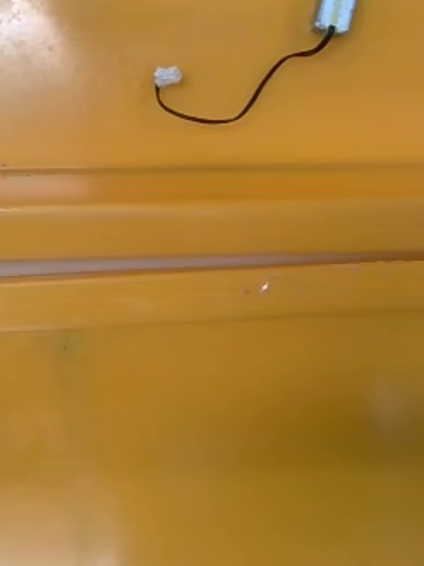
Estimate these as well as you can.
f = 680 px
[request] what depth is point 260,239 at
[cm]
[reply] Approx. 18.5 cm
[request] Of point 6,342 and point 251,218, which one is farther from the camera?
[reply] Point 6,342
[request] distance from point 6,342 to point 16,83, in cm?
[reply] Approx. 9.4 cm
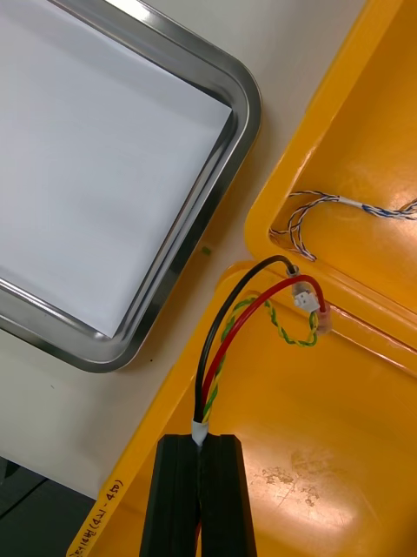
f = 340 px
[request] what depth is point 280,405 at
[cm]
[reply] Approx. 31.1 cm
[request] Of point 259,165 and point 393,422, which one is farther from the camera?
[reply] Point 393,422
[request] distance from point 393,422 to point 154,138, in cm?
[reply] Approx. 32.2 cm
